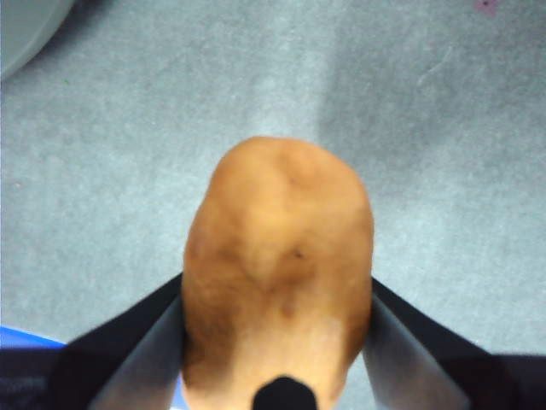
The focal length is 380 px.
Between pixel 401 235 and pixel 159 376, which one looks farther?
pixel 401 235

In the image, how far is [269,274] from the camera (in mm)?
88

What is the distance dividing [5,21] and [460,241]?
0.808 feet

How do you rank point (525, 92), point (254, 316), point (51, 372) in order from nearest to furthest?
point (51, 372) < point (254, 316) < point (525, 92)

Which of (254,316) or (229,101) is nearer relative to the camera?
(254,316)

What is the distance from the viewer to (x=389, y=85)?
0.671 feet

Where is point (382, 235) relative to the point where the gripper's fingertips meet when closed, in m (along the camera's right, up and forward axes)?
(0.060, 0.008, 0.090)

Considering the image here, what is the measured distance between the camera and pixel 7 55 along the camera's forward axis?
17.6cm

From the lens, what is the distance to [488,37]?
19.4 centimetres

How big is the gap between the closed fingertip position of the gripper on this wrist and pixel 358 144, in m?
0.108

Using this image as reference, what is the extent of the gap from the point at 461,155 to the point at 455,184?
0.053ft

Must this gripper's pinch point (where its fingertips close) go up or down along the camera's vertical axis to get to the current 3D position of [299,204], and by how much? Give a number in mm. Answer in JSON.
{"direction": "up", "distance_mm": 26}

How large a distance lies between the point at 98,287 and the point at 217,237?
199 millimetres

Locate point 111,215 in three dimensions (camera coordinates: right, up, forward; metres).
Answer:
(-0.105, -0.007, 0.241)

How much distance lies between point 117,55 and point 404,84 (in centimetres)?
15.9

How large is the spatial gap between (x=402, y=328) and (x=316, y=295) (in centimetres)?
2.3

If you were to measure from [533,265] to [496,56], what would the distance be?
116 millimetres

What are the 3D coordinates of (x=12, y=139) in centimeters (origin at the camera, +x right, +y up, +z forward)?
(-16.4, 3.9, 23.6)

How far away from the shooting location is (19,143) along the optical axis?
236mm

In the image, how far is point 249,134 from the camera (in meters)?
0.219

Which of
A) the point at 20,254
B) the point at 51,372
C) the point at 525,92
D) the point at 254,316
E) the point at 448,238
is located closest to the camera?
the point at 51,372

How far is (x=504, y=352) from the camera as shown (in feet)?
0.765

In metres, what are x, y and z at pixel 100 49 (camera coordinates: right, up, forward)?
(-0.101, 0.086, 0.217)

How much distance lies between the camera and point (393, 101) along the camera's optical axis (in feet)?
0.676

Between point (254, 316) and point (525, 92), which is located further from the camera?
point (525, 92)

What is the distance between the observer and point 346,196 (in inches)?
3.87

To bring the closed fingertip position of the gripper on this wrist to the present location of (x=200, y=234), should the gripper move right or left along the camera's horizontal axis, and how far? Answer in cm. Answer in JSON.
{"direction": "left", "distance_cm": 1.9}
